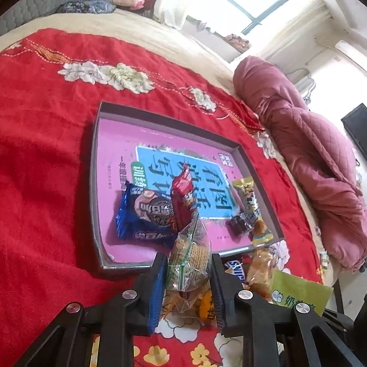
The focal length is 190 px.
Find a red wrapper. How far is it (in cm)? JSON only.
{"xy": [183, 193], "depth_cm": 15.2}
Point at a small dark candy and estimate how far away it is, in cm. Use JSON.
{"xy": [239, 225], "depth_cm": 26.8}
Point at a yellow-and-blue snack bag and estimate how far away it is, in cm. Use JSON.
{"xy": [252, 208], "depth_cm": 29.4}
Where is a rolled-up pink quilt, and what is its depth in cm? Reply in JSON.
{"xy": [310, 159], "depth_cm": 66.6}
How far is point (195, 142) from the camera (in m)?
0.344
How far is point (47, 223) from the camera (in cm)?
13.9
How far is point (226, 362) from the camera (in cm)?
16.0
